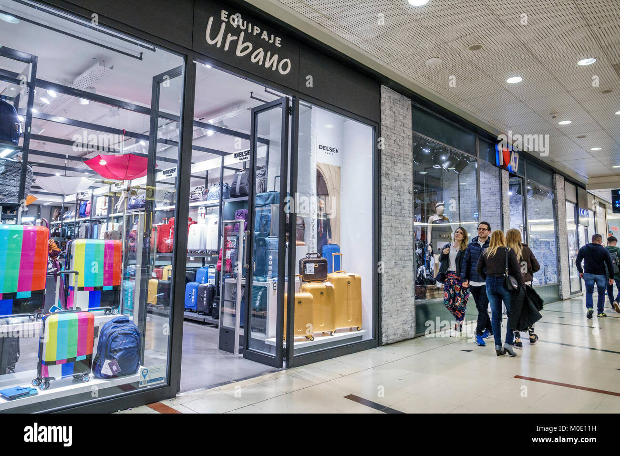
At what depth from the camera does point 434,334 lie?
6238 mm

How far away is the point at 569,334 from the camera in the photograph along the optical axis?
6258mm

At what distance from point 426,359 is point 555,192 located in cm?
918

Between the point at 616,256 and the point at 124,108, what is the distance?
9.67 m

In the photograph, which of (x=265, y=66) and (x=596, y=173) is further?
(x=596, y=173)

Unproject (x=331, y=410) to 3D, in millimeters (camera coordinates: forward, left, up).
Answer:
(2990, -158, -1358)

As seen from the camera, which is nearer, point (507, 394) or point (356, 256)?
point (507, 394)

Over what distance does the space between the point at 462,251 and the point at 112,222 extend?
14.6ft

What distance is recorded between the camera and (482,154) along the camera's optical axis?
806 cm

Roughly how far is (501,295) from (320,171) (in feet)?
9.02

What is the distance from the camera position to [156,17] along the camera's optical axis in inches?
123

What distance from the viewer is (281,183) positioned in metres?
4.34

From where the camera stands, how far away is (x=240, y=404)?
3.08 meters

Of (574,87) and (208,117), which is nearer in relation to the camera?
(574,87)

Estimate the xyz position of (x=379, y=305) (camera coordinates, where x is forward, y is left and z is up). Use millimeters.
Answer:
(5238, -911, -1017)

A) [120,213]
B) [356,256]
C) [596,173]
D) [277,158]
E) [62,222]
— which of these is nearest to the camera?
[62,222]

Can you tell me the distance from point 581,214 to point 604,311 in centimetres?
553

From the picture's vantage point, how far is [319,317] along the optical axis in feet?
15.7

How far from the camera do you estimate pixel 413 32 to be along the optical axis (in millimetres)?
4426

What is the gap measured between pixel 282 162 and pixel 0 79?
8.04 ft

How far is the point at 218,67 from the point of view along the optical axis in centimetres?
362

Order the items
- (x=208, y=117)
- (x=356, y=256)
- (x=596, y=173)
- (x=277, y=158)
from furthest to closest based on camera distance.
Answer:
(x=596, y=173)
(x=208, y=117)
(x=356, y=256)
(x=277, y=158)

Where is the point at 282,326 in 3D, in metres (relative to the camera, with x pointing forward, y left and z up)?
(4.19, 0.29, -1.02)
